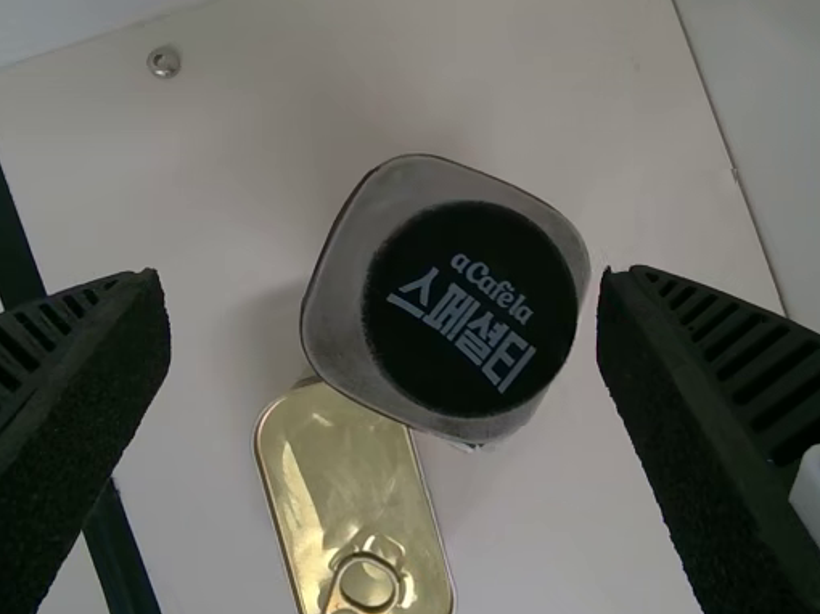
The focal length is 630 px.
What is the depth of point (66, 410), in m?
0.080
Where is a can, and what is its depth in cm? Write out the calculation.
Position in the image: (340, 470)
Edge pixels: (276, 533), (427, 492)
Apparent size = √((427 − 276)² + (533 − 492)²) = 156 px
Real size ≈ 5.5 cm
Distance = focal length × real size ÷ apparent size = 630 × 5.5 ÷ 156 = 22.2 cm
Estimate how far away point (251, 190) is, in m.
0.272
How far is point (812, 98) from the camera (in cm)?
23.1
